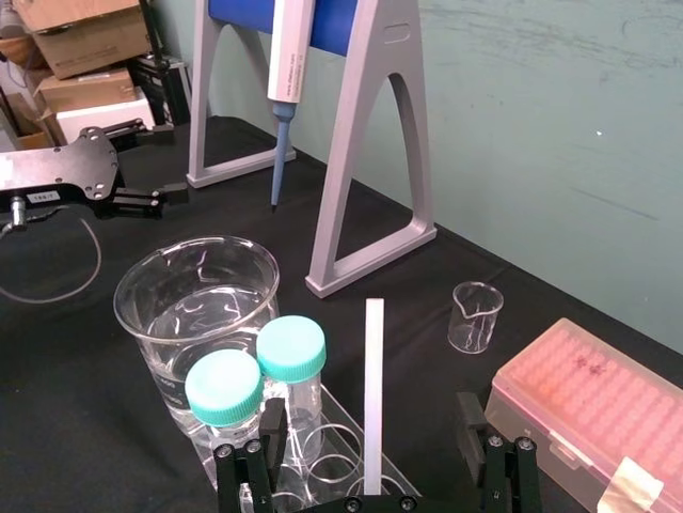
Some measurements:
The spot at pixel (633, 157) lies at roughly 54.6 cm from the camera.
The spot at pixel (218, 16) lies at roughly 46.1 cm from the camera.
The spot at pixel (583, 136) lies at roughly 58.3 cm from the camera.
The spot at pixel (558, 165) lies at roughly 62.7 cm from the camera.
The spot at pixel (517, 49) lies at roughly 60.3 cm from the camera.
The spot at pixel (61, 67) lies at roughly 148.1 cm from the camera.
